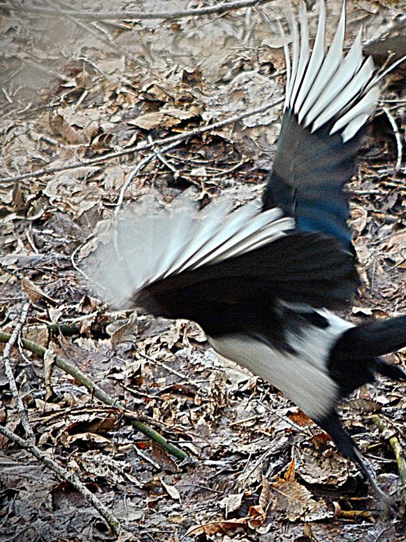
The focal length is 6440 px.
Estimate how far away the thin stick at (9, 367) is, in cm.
561.0
